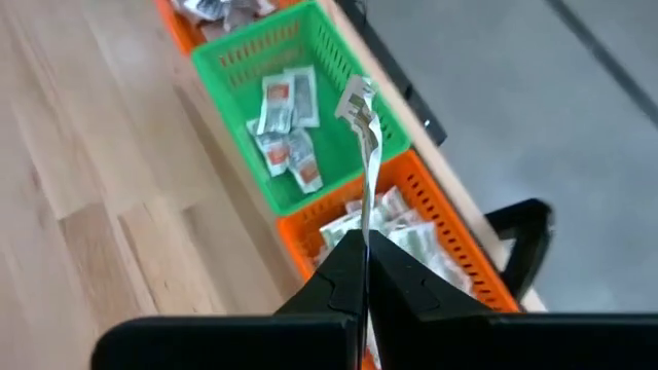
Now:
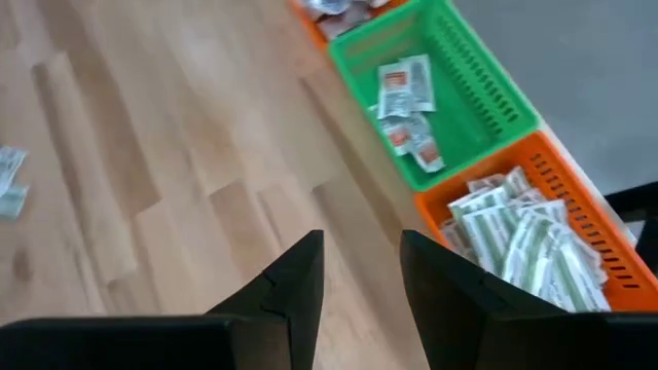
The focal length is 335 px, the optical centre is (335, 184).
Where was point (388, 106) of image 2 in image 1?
[268, 120]
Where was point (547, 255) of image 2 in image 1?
hidden
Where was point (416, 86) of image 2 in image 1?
[299, 100]
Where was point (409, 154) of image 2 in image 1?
[289, 173]
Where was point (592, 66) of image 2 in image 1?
[508, 83]
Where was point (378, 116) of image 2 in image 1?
[258, 131]
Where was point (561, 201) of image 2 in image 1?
[433, 223]
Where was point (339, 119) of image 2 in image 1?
[218, 133]
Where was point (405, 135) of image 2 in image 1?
[285, 152]
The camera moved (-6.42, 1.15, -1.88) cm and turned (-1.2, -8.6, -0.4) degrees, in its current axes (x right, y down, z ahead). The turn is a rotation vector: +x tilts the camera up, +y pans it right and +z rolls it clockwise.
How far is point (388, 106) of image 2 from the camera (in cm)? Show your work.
In image 1: (268, 120)
Lens distortion: small
Corrected for the turn = (268, 120) rotated by (1.2, 8.6, 0.4) degrees = (319, 114)
Parallax in x = 319 - 388 = -69 px
Pixels from centre = 319 - 335 = -16 px
Depth = (focal length · move right - pixels from centre · move ahead) / parallax = (335 · (-6.42) - (-16) · (-1.88)) / (-69) = (-2150.7 - 30.08) / (-69) = -2180.78 / (-69) = 31.6 cm
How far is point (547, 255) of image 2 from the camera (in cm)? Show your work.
In image 1: hidden, so can't triangulate
Depth ≈ 24.1 cm
